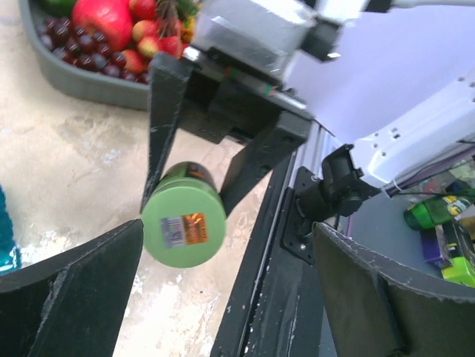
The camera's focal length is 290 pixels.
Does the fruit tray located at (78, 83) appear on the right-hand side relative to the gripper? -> nope
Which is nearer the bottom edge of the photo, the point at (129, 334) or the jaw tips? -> the point at (129, 334)
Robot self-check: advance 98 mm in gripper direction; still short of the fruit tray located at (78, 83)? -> yep
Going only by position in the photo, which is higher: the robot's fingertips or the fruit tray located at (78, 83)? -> the fruit tray located at (78, 83)
